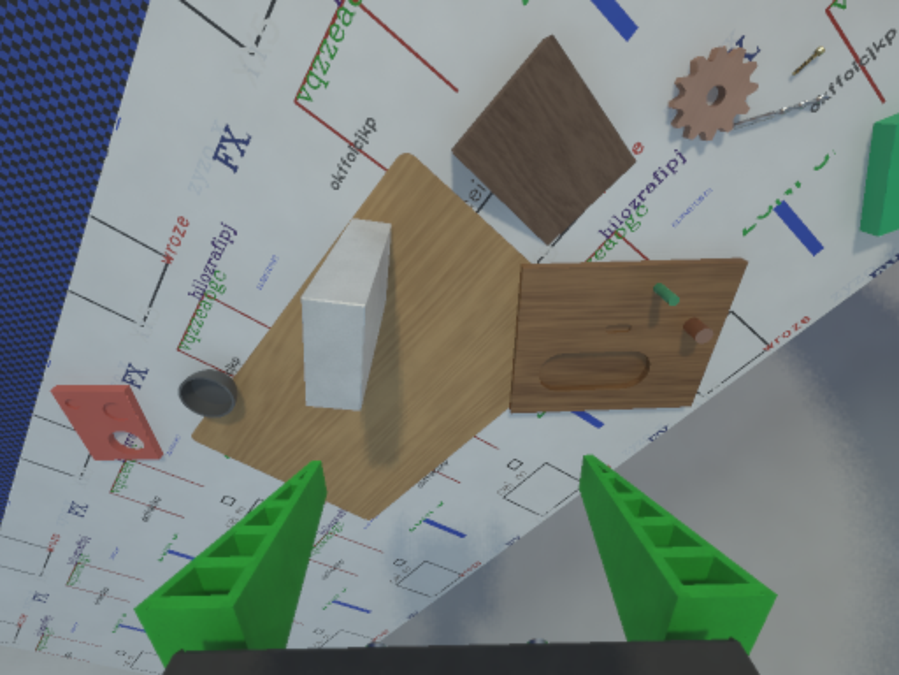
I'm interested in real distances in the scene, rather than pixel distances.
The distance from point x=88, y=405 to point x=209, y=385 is 5.2 in.
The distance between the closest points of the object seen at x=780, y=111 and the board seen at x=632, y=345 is 4.1 in.
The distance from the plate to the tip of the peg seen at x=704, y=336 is 0.8 in.
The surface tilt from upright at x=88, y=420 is 90 degrees.
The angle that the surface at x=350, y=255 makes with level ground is 90 degrees.
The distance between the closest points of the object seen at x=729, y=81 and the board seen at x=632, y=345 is 3.9 in.
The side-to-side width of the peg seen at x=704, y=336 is 0.6 in.
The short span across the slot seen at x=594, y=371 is 1.9 in.
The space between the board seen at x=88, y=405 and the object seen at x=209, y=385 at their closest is 2.5 in.
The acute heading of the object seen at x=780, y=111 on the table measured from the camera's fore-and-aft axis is 77 degrees.
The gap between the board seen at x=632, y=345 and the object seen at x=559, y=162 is 0.6 in.
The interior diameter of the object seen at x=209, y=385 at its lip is 1.9 in.
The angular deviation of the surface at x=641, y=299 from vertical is 90 degrees.
